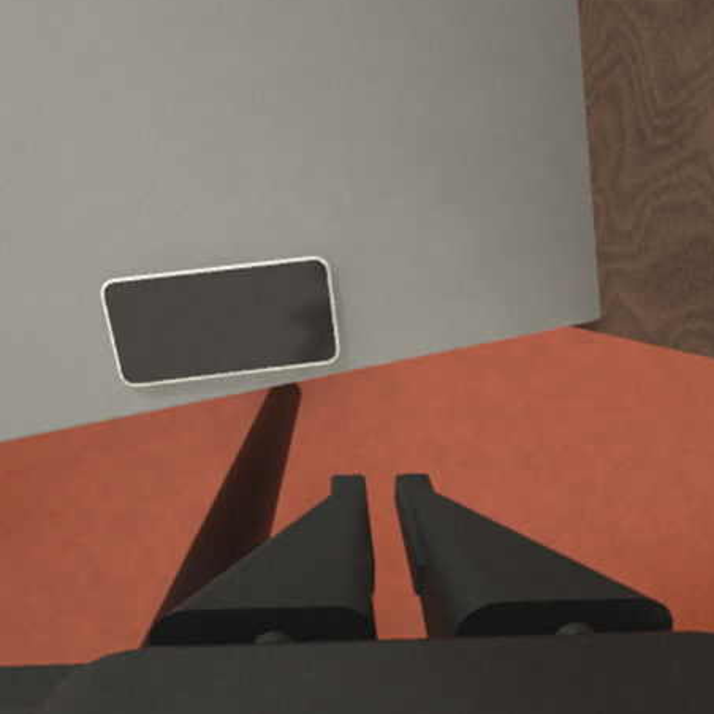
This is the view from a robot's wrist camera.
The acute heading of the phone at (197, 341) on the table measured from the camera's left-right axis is 6 deg.
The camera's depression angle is 79 deg.
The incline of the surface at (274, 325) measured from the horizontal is 0 deg.
